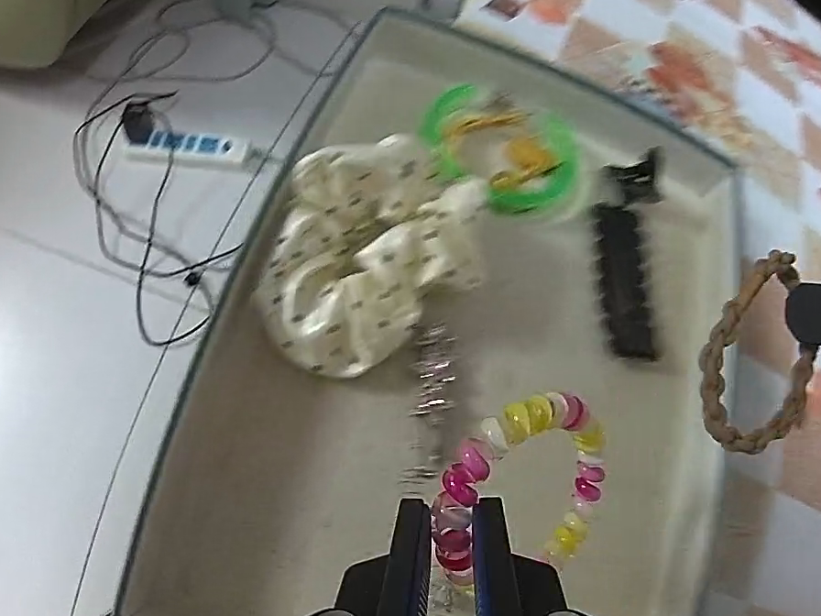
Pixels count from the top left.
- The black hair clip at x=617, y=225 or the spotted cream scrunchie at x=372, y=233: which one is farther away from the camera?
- I think the black hair clip.
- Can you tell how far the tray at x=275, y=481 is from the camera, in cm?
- Around 20.5 centimetres.
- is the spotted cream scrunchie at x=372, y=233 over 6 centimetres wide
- yes
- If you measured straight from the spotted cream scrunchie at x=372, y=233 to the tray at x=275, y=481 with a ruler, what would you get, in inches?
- It's about 4.1 inches.
